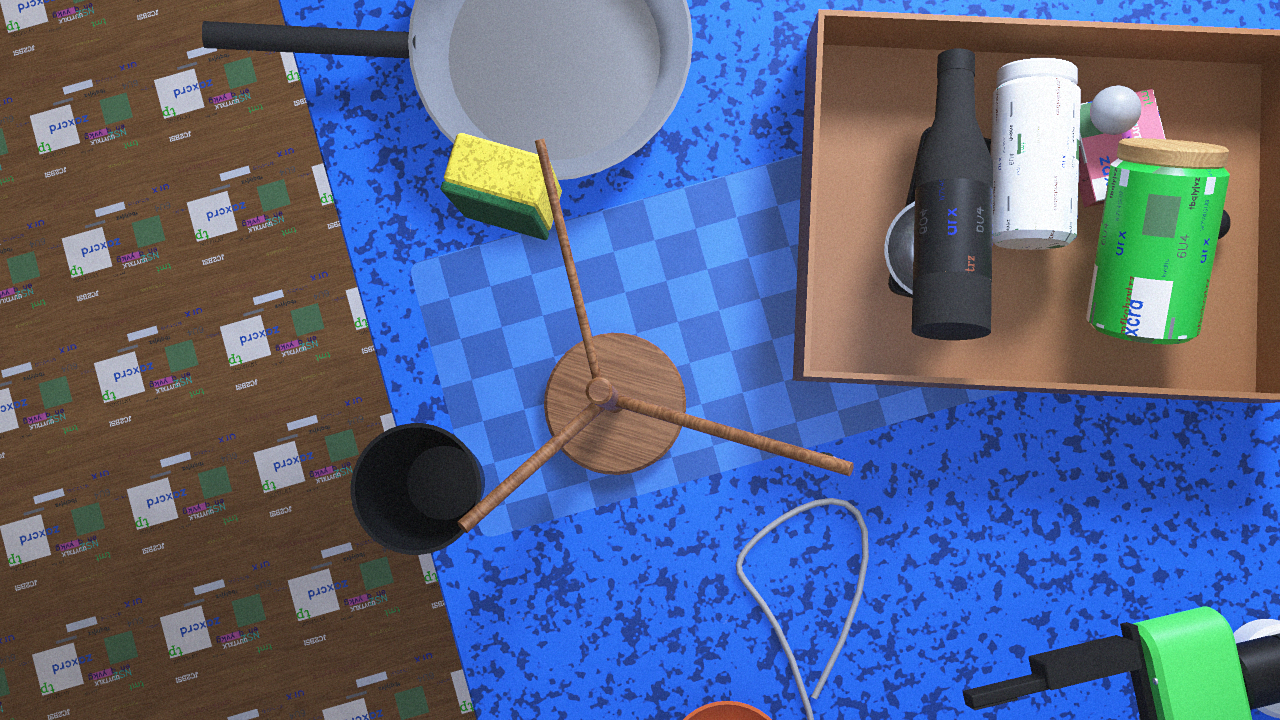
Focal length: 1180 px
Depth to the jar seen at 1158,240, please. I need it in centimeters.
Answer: roughly 91.7 centimetres
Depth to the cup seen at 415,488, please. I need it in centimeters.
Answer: roughly 91.4 centimetres
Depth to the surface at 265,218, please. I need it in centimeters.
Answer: roughly 192.7 centimetres
